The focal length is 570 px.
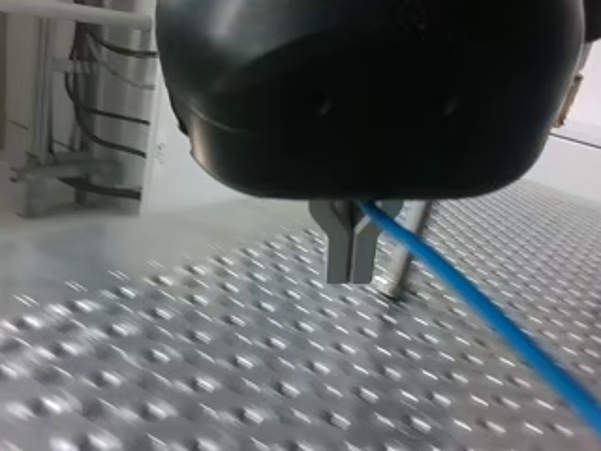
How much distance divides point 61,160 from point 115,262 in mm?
1815

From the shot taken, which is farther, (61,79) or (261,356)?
(61,79)

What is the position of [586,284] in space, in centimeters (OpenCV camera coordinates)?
(18.2, 3.8, 36.2)

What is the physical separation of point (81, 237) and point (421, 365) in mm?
161

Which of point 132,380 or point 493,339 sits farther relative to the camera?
point 493,339

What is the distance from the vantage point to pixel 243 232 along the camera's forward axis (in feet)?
1.03

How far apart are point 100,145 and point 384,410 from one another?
2000mm

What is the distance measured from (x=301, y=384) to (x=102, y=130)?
1.99 meters

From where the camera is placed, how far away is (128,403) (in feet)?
0.54

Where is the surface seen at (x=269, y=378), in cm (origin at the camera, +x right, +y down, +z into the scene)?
(-1.0, 5.2, 19.1)

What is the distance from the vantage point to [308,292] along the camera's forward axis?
0.860 ft

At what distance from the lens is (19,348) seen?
0.583ft

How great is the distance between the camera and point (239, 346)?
0.21 metres

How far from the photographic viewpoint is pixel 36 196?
1.88 meters

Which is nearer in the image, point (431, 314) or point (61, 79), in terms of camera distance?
point (431, 314)

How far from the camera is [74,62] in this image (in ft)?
6.03

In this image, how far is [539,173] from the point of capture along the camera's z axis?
1.10 meters
